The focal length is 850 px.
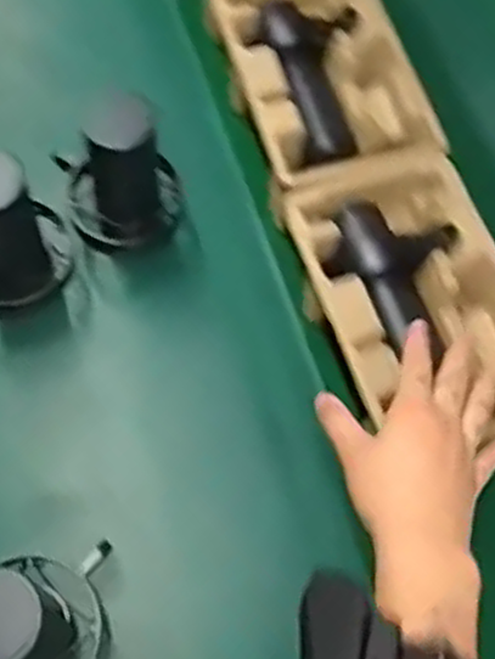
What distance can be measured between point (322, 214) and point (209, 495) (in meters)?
0.24

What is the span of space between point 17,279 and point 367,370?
282 millimetres

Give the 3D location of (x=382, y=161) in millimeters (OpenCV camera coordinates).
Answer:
(110, -138, 690)

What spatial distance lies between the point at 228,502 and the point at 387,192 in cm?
27.7

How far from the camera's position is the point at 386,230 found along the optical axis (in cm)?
68.6

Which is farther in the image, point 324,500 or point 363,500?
point 324,500

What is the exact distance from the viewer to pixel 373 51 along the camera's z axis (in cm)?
73.3

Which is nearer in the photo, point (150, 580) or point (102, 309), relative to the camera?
point (150, 580)

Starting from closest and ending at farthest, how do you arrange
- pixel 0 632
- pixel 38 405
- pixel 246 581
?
pixel 0 632
pixel 246 581
pixel 38 405

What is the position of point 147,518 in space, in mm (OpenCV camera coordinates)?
(-79, 148, 673)

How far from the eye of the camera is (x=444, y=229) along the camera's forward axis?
685 mm

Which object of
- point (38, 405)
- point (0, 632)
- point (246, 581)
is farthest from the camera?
point (38, 405)

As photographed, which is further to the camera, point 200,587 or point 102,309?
point 102,309

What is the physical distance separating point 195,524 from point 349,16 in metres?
0.46

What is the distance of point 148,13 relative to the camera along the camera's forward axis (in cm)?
89.0

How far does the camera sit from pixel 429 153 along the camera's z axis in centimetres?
69.2

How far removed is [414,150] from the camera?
693mm

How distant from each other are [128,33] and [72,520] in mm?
513

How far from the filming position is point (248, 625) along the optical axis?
64.0cm

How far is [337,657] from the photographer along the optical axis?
0.40 metres

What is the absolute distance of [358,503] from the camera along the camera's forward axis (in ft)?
1.65

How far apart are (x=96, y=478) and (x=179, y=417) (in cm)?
8.4

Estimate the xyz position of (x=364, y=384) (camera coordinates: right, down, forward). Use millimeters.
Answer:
(83, 39, 616)
